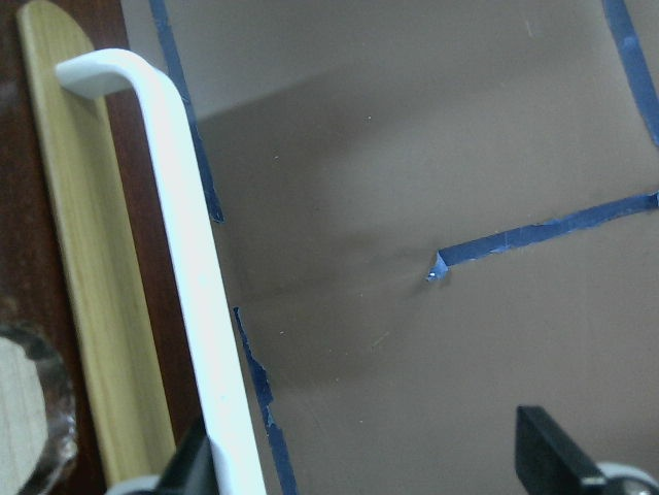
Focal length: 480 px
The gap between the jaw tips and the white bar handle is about 142 mm.
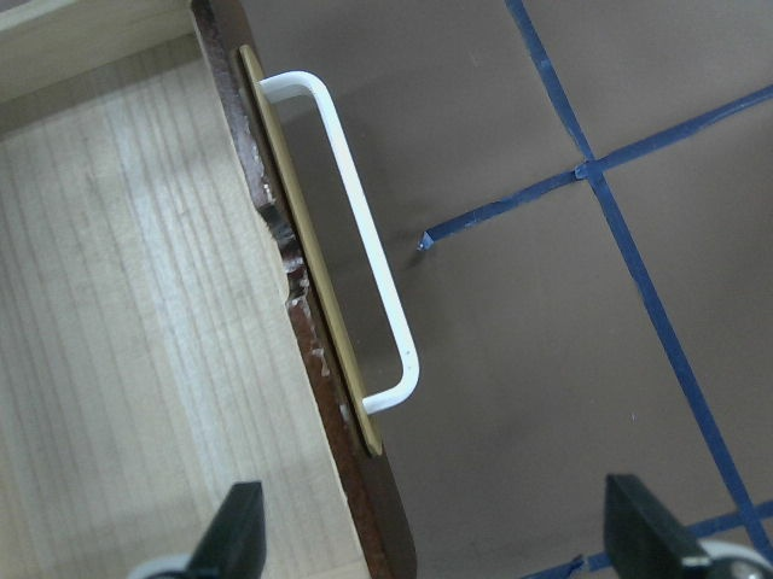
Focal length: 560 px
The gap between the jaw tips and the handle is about 202 mm.
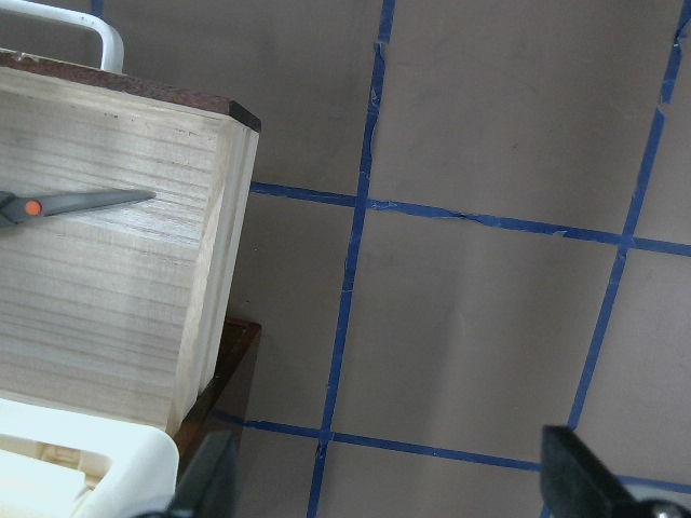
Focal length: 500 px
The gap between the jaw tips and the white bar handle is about 279 mm.
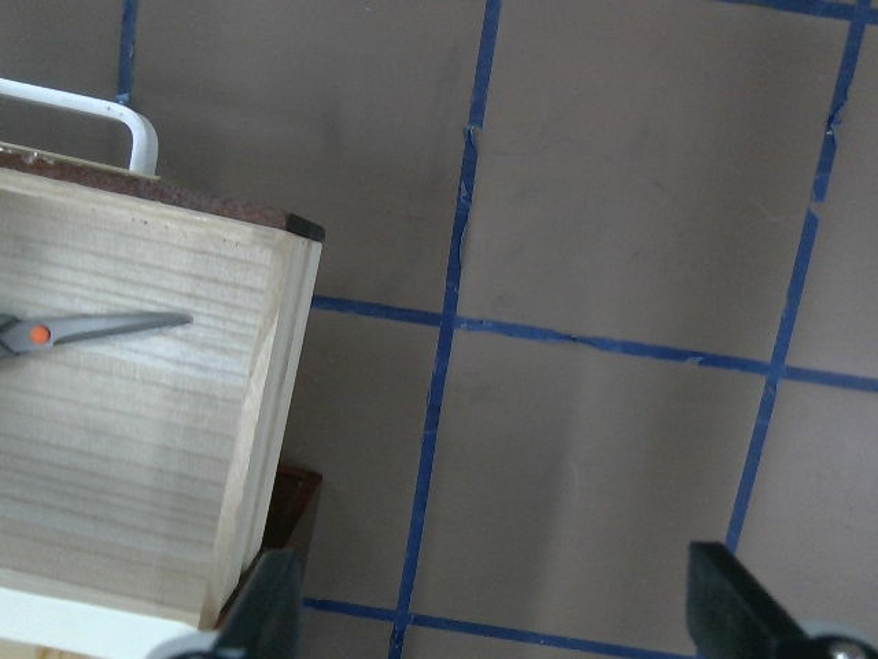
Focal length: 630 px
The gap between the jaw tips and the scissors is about 314 mm.
